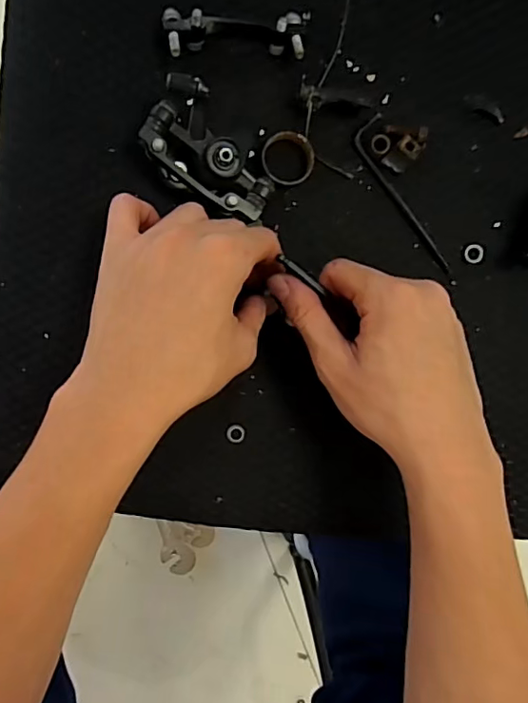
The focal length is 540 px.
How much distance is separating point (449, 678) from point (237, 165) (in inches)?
11.39

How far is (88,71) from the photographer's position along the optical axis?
0.316m

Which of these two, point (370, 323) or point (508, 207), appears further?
point (508, 207)

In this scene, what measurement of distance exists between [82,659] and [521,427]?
2.408 ft

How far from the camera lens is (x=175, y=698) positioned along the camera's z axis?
0.807 meters

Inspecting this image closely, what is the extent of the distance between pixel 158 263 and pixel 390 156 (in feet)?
0.594

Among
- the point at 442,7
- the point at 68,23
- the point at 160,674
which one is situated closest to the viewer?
the point at 68,23

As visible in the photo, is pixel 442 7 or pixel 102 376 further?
pixel 442 7

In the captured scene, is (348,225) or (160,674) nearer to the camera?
(348,225)

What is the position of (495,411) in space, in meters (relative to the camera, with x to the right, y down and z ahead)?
(0.152, 0.041, 0.372)

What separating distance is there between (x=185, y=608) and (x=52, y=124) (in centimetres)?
73.4

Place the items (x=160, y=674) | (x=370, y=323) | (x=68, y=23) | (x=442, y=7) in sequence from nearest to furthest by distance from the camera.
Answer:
(x=370, y=323), (x=68, y=23), (x=442, y=7), (x=160, y=674)

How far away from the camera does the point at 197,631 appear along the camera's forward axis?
0.817m

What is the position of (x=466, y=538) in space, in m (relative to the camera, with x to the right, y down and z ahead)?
(0.095, 0.089, 0.263)

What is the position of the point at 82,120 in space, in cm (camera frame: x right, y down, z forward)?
(-10.9, -13.8, 31.6)

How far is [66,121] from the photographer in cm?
31.5

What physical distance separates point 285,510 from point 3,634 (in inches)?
7.23

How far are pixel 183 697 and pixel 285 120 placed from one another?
83.3 centimetres

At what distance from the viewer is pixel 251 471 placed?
344 millimetres

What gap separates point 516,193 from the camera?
369 millimetres

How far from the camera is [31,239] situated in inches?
12.33

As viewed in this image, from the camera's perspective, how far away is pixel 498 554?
270 mm

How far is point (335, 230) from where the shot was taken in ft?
1.164
